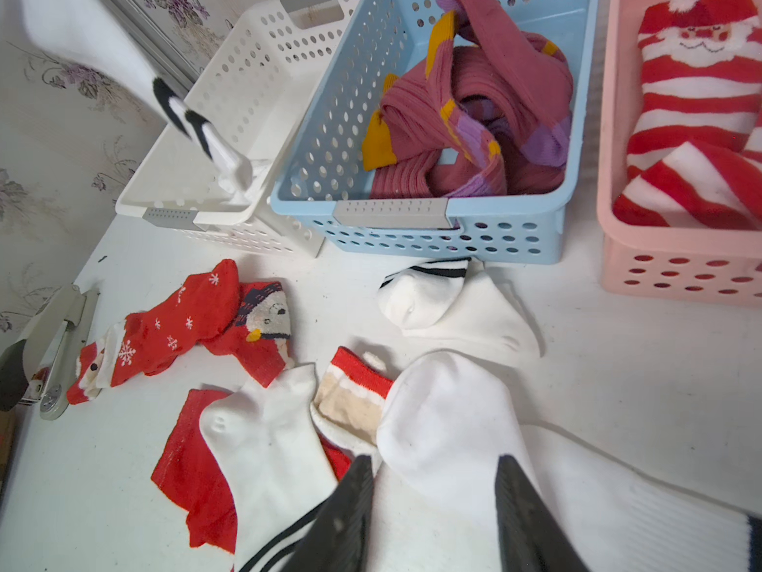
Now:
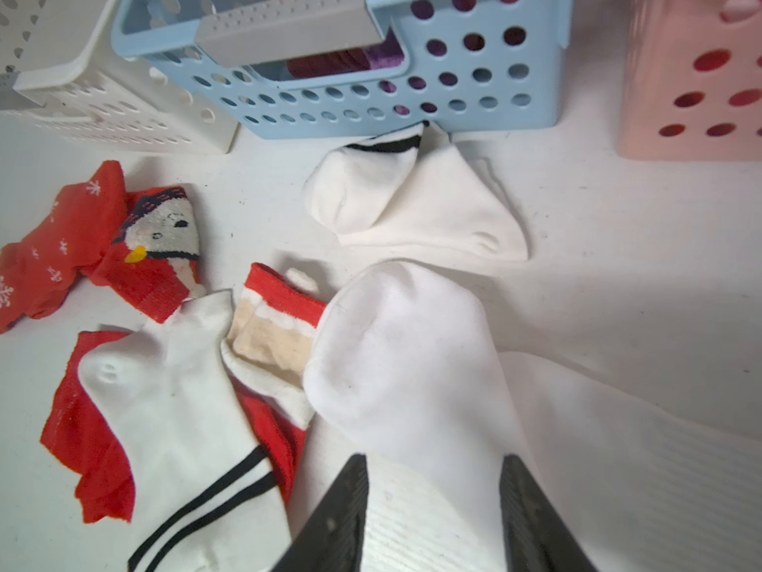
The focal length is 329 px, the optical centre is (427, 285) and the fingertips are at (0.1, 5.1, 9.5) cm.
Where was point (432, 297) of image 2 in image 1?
[471, 381]
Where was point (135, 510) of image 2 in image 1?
[237, 536]
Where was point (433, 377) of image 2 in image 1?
[471, 440]
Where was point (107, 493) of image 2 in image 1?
[210, 523]
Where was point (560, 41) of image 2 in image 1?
[558, 230]
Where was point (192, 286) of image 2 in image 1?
[286, 359]
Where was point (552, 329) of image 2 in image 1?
[558, 409]
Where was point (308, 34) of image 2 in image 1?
[407, 222]
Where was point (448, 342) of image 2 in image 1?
[483, 415]
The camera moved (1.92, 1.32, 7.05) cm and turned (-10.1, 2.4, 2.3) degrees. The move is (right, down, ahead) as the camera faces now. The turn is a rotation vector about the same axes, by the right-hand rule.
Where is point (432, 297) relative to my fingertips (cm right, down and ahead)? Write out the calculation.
Same point in image 1: (471, 381)
Lens distortion: small
Without the rotation = (471, 381) rotated by (10.1, -2.4, -2.3) degrees = (458, 319)
Parallax in x = 458 - 432 = 26 px
Pixels from centre = 458 - 427 = 31 px
Depth = (focal length × move right - pixels from centre × move ahead) / parallax = (329 × 1.92 - 31 × 7.05) / 26 = (631.68 - 218.55) / 26 = 413.13 / 26 = 15.9 cm
Right of the camera = (x - centre x) × depth / focal length = (432 - 427) × 15.9 / 329 = 0.2 cm
Down from the camera = (y - centre y) × depth / focal length = (297 - 285) × 15.9 / 329 = 0.6 cm
From the fingertips = (right, down, depth) - fingertips = (0.2, 0.6, 15.9) - (0.1, 5.1, 9.5) = (0.1, -4.5, 6.4) cm
Between the fingers? no
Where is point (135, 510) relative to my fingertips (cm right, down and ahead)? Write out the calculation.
Same point in image 1: (237, 536)
Lens distortion: small
Without the rotation = (237, 536) rotated by (10.1, -2.4, -2.3) degrees = (249, 465)
Parallax in x = 249 - 135 = 114 px
Pixels from centre = 249 - 427 = -178 px
Depth = (focal length × move right - pixels from centre × move ahead) / parallax = (329 × 1.92 - (-178) × 7.05) / 114 = (631.68 - (-1254.9)) / 114 = 1886.58 / 114 = 16.5 cm
Right of the camera ≈ -14.7 cm
Down from the camera ≈ 10.5 cm
From the fingertips = (right, down, depth) - fingertips = (-14.7, 10.5, 16.5) - (0.1, 5.1, 9.5) = (-14.8, 5.4, 7.0) cm
Between the fingers? no
